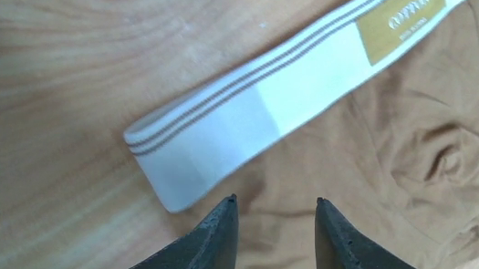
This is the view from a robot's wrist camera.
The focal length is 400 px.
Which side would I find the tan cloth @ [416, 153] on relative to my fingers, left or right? Right, as far as I can tell.
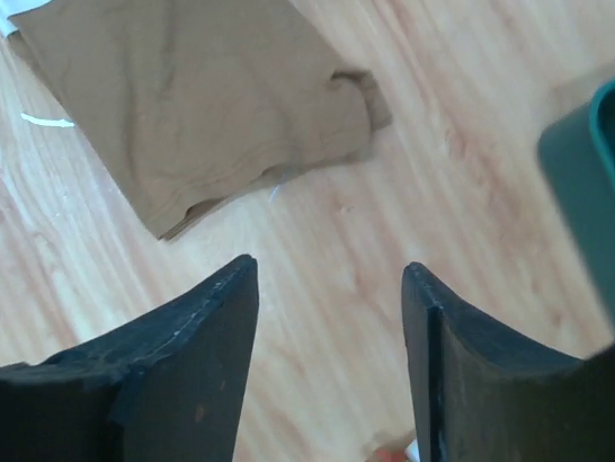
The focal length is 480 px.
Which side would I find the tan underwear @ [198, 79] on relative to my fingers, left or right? Left, as far as I can tell.
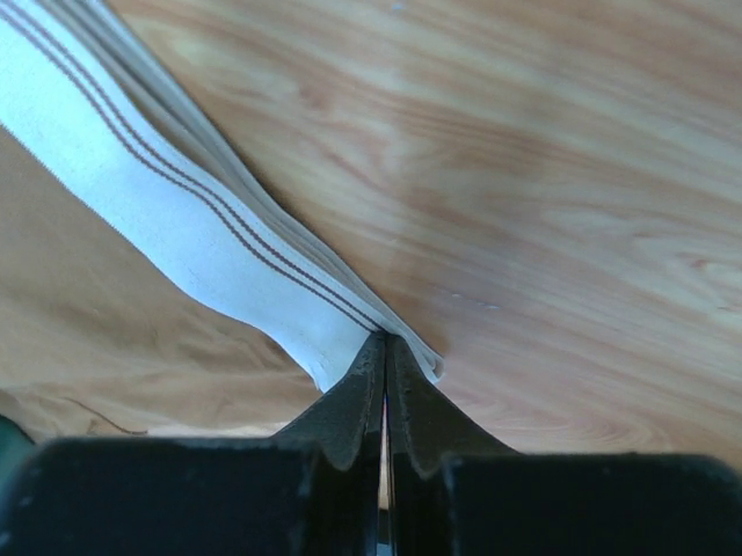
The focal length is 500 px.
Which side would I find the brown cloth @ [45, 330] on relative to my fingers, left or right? Left, as far as I can tell.
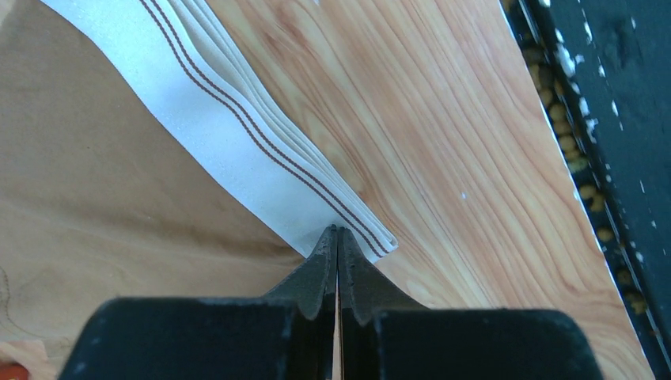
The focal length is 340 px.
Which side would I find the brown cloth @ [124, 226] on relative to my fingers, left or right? Left, as far as I can tell.
